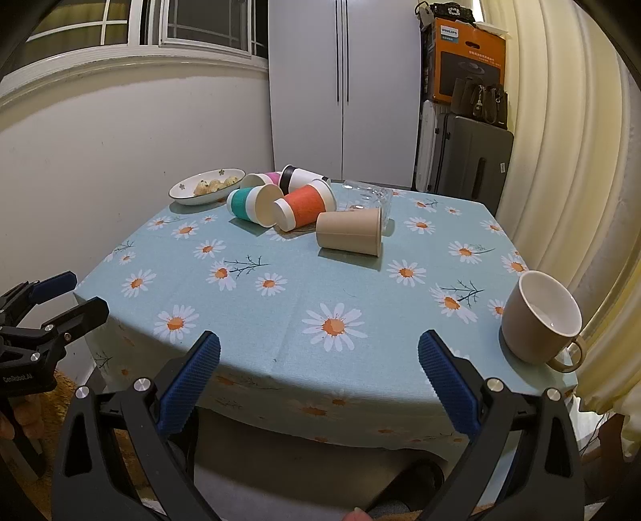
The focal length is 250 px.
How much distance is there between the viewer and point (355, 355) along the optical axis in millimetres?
223

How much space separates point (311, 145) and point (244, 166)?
0.497 metres

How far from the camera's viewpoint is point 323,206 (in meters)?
0.392

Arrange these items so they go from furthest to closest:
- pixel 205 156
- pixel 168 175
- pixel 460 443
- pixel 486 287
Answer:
pixel 205 156, pixel 168 175, pixel 486 287, pixel 460 443

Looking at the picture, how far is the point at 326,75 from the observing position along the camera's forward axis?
122.1cm

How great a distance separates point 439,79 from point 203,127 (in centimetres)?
121.4

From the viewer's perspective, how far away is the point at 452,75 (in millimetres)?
848

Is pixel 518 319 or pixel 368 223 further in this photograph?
pixel 368 223

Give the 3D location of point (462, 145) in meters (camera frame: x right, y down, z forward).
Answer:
(0.677, -0.564, 0.905)

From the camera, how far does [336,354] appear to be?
0.224 metres

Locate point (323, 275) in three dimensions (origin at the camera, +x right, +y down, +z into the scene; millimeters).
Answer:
(8, 11, 317)

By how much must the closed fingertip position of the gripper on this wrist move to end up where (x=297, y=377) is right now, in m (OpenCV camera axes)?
(-0.019, 0.063, 0.076)

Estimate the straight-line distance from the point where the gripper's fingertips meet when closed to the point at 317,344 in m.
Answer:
0.113

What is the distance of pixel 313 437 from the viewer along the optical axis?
32.7 centimetres

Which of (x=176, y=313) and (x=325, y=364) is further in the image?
(x=176, y=313)

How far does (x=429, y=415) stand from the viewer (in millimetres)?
185

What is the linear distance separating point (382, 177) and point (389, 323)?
5.073 feet

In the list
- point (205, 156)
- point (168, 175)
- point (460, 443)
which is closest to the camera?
point (460, 443)

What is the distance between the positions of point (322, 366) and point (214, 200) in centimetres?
45.1

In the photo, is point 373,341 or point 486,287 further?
point 486,287

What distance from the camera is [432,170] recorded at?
1.221m

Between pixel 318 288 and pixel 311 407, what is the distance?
14.0cm

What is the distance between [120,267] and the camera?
339 mm

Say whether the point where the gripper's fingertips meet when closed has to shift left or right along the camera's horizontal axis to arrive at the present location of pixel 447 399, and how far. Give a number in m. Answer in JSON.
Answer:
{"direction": "right", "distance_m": 0.049}

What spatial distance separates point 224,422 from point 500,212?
1.461 meters

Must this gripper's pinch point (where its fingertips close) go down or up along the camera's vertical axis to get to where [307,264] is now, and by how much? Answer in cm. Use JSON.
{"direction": "up", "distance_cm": 3.9}

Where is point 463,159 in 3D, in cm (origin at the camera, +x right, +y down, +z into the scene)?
(69.6, -50.8, 93.9)
